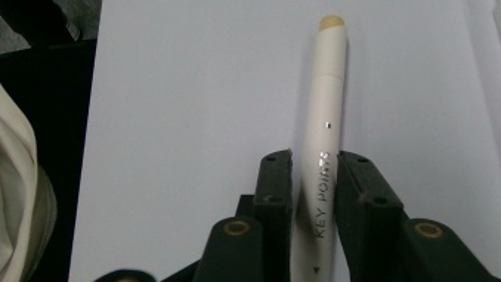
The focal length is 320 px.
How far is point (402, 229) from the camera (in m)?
0.07
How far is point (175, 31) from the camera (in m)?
0.14
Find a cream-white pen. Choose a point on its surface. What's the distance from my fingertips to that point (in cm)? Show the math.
Where the fingertips would meet: pixel (307, 172), depth ≈ 11.2 cm
Cream-white pen: pixel (325, 132), depth ≈ 10.4 cm
Forward = object depth - fingertip depth = 10.4 - 11.2 = -0.8 cm
Right of the fingertips ≈ 0.5 cm
Down from the fingertips ≈ -1.3 cm
Distance = √(forward² + right² + down²) = √((-0.8)² + 0.5² + (-1.3)²) = 1.6 cm
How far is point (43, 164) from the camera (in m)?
0.24
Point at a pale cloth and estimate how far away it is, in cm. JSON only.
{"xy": [2, 198], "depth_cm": 20.6}
